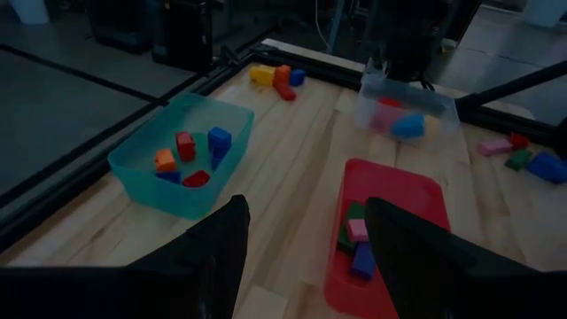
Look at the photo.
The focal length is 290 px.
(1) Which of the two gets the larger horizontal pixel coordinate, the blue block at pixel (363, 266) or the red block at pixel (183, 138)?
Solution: the blue block
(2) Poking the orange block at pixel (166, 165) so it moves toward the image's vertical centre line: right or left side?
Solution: left
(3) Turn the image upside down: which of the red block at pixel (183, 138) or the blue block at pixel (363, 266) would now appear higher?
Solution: the blue block
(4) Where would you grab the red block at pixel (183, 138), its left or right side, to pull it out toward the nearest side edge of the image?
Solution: left
